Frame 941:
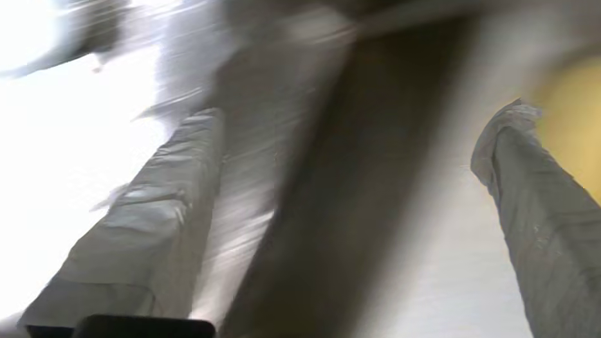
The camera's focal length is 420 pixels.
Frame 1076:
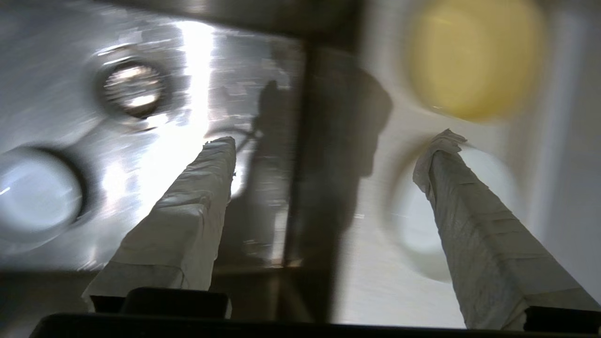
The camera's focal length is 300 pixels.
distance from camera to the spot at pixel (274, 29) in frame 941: 17 inches
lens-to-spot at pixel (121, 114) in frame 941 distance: 16 inches
